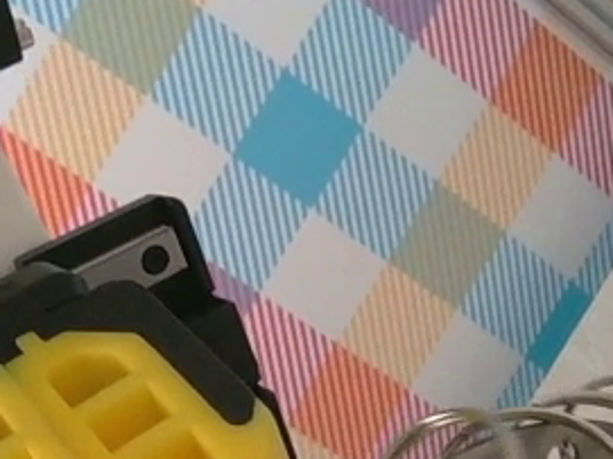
> From the camera, how far is the spot at 387,28 (cm)? Round it.
The spot at 387,28 sits about 82 centimeters away.
> What distance separates the spot at 288,55 from the camera (cm)? Round it.
Around 79 centimeters.
> For this image, is the spot at 351,100 less than 180 centimeters away from the camera?
yes
> how far is it the spot at 387,28 to the spot at 351,100
[cm] Round it.
roughly 7 centimeters
> What is the distance between the camera and the spot at 347,57 (cm)? Round it.
Approximately 81 centimeters.
> Give the 3D distance separating the spot at 288,55 and the spot at 272,148. [cm] Round it.
I'd say 8 centimeters.
> Please tell me the depth of the spot at 102,157 as seen from the camera. [cm] Round it.
That's 74 centimeters.
